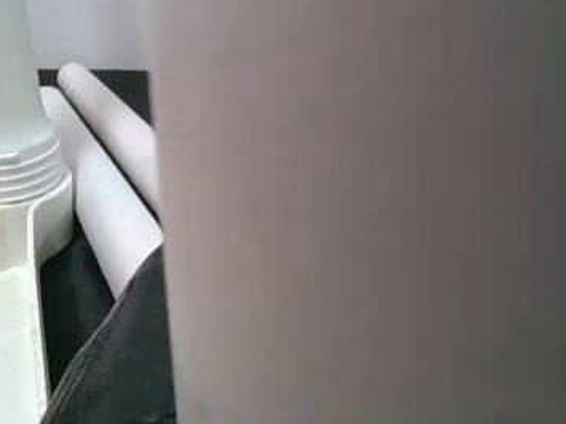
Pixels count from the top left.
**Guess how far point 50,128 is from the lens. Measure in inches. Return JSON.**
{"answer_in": 12.6}

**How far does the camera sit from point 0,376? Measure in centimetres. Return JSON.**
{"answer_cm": 28.3}

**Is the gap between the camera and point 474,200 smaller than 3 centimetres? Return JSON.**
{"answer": false}

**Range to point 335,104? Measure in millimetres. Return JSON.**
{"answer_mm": 50}

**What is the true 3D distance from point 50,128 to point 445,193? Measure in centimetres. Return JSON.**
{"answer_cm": 30.1}

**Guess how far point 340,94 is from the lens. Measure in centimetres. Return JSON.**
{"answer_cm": 5.0}

